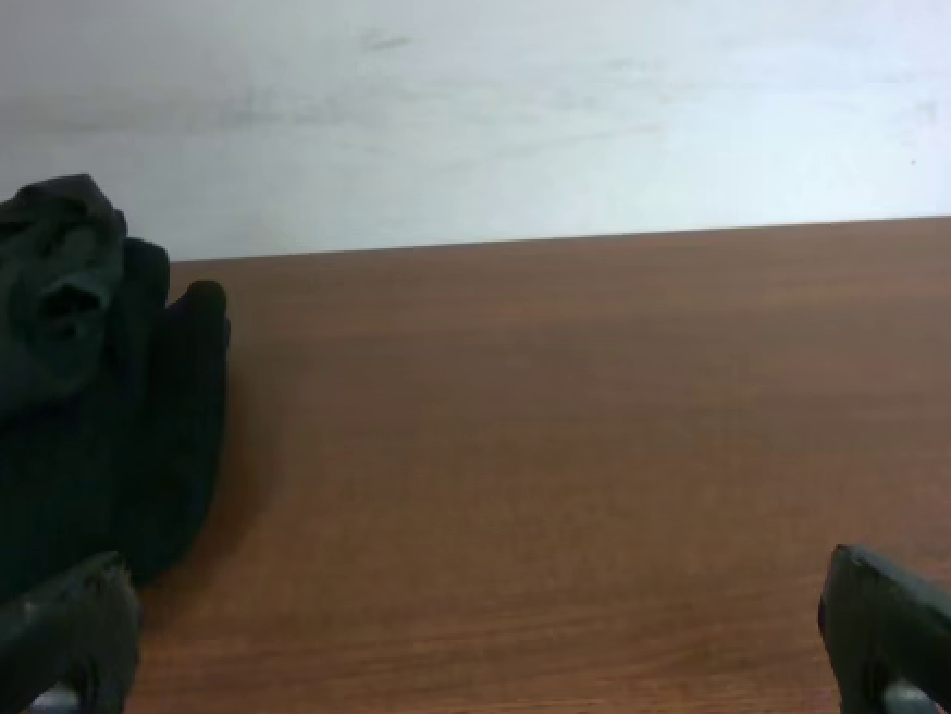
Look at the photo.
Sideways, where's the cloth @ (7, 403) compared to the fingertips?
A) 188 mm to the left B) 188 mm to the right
A)
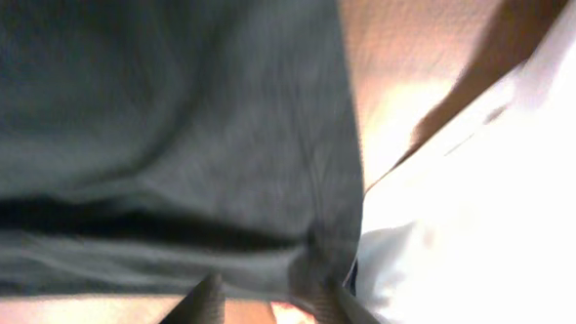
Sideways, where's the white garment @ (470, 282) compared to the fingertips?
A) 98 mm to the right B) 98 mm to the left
A)
